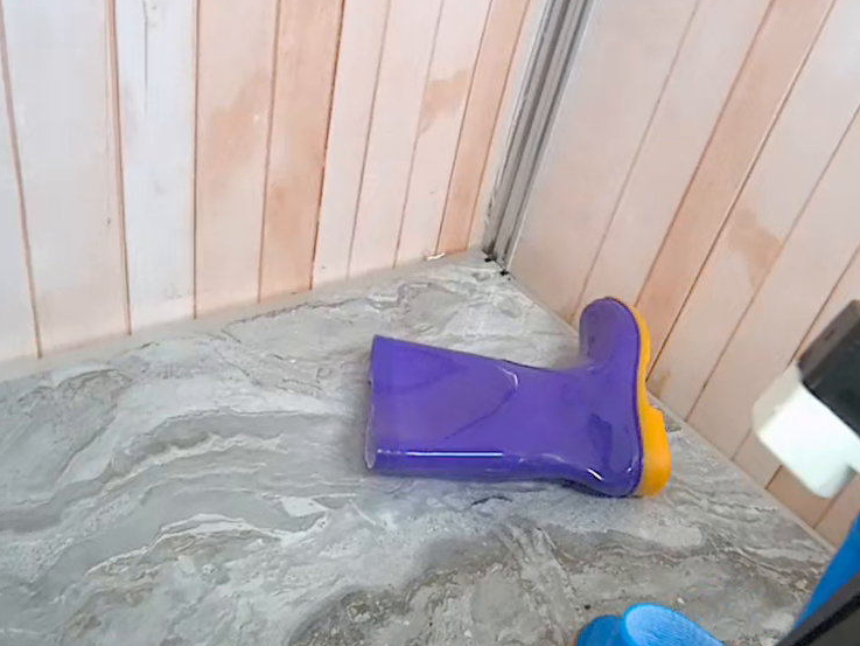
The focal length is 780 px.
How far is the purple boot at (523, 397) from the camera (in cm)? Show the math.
Physical size ≈ 25.6 cm
Opposite edges: (371, 397), (650, 397)
Apparent size = 650 - 371 = 279 px
Distance = focal length × physical size / apparent size = 780 × 25.6 / 279 = 71.6 cm
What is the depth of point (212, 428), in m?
0.635
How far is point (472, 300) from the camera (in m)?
0.889
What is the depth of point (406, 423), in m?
0.649
